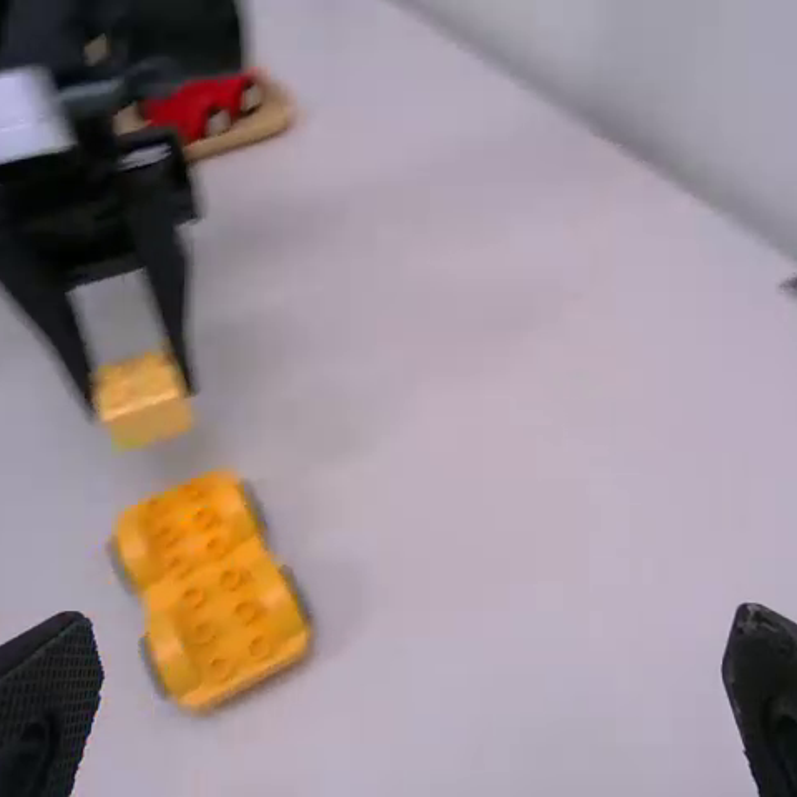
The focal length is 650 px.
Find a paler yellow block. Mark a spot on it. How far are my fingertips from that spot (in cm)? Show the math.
Where the fingertips would meet: pixel (410, 645), depth ≈ 9.5 cm
Paler yellow block: pixel (140, 394), depth ≈ 25.2 cm
Ahead = object depth − fingertip depth = 25.2 − 9.5 = 15.7 cm
Right of the fingertips ≈ -10.4 cm
Down from the fingertips ≈ -3.9 cm
Straight-line distance = √(ahead² + right² + down²) = √(15.7² + (-10.4)² + (-3.9)²) = 19.2 cm
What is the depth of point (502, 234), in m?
0.443
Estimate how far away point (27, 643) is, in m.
0.080
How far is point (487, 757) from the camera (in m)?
0.242
